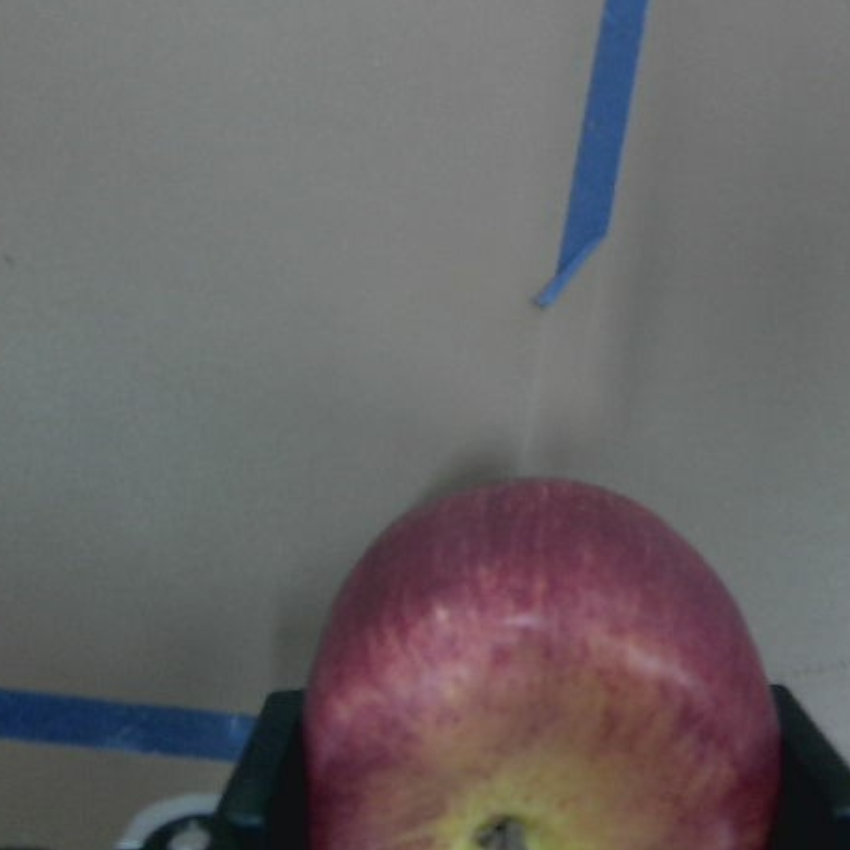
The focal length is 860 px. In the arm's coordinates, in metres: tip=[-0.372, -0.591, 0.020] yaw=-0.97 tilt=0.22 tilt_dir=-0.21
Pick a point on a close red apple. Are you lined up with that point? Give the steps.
Close red apple: pixel (539, 685)
Where the gripper would land: (522, 720)
Error right in the picture ≈ -0.005 m
Error up in the picture ≈ 0.016 m
Picture right, in the arm's axes = (cos(yaw), sin(yaw)) = (cos(-0.97), sin(-0.97)) = (0.565, -0.825)
Picture up, in the arm's axes = (-sin(yaw), cos(yaw)) = (0.825, 0.565)
Move = error right × picture right + error up × picture up = -0.005 × (0.565, -0.825) + 0.016 × (0.825, 0.565) = (0.010, 0.013) m
Goal = tip + move = (-0.372, -0.591) + (0.010, 0.013) = (-0.362, -0.578) m
Distance to move = √(0.010² + 0.013²) = 0.016 m
Lined up (within 0.02 m)? 0.016 < 0.02, so yes
